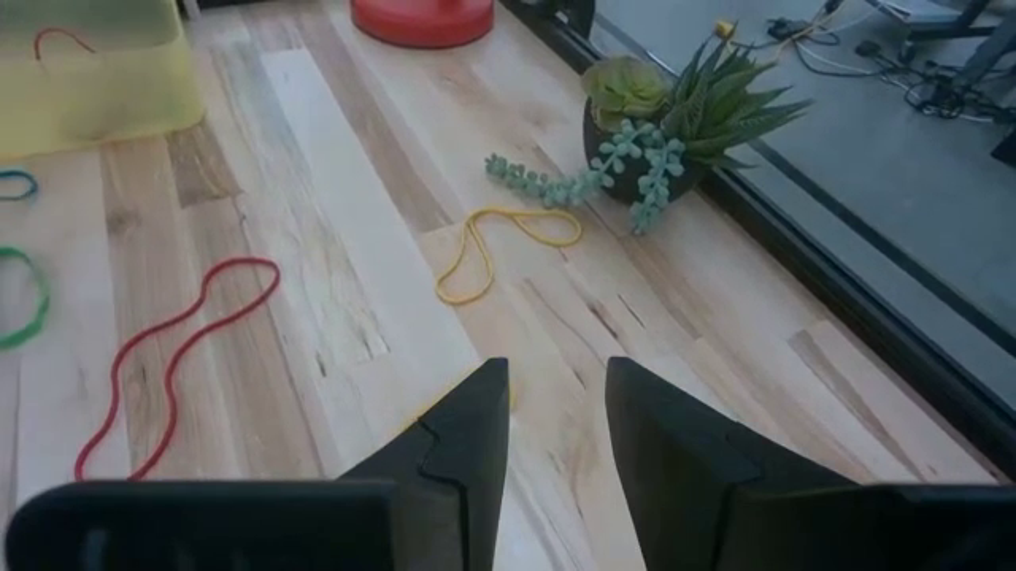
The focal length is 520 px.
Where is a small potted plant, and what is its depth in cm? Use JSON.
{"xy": [664, 126], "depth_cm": 32.4}
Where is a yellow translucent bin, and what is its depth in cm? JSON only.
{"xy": [97, 72], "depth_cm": 33.5}
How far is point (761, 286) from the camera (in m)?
0.350
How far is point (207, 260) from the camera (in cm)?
31.9
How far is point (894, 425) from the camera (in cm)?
29.3
